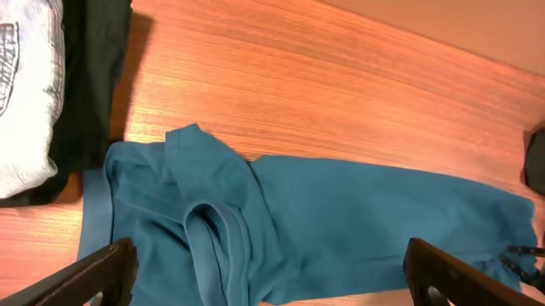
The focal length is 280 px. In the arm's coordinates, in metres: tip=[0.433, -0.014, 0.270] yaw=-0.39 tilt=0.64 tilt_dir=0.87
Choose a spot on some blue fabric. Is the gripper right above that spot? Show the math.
Blue fabric: at (277, 229)
Where the gripper would land: (226, 209)
Error right in the image ≈ 0.067 m
Error up in the image ≈ -0.027 m
Image right, in the arm's axes = (cos(yaw), sin(yaw)) = (cos(-0.39), sin(-0.39)) = (0.925, -0.380)
Image up, in the arm's axes = (-sin(yaw), cos(yaw)) = (0.380, 0.925)
Move = error right × image right + error up × image up = 0.067 × (0.925, -0.380) + (-0.027) × (0.380, 0.925) = (0.052, -0.050) m
New position = tip + move = (0.433, -0.014) + (0.052, -0.050) = (0.485, -0.064) m
Length of the move = √(0.052² + (-0.050)²) = 0.072 m
Lined up (within 0.02 m)? 0.072 ≥ 0.02, so no
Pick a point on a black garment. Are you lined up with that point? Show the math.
Black garment: at (95, 18)
Where the gripper would land: (226, 209)
Error right in the image ≈ -0.159 m
Error up in the image ≈ 0.218 m
Image right, in the arm's axes = (cos(yaw), sin(yaw)) = (cos(-0.39), sin(-0.39)) = (0.925, -0.380)
Image up, in the arm's axes = (-sin(yaw), cos(yaw)) = (0.380, 0.925)
Move = error right × image right + error up × image up = -0.159 × (0.925, -0.380) + 0.218 × (0.380, 0.925) = (-0.064, 0.262) m
New position = tip + move = (0.433, -0.014) + (-0.064, 0.262) = (0.369, 0.248) m
Length of the move = √((-0.064)² + 0.262²) = 0.270 m
Lined up (within 0.02 m)? 0.270 ≥ 0.02, so no
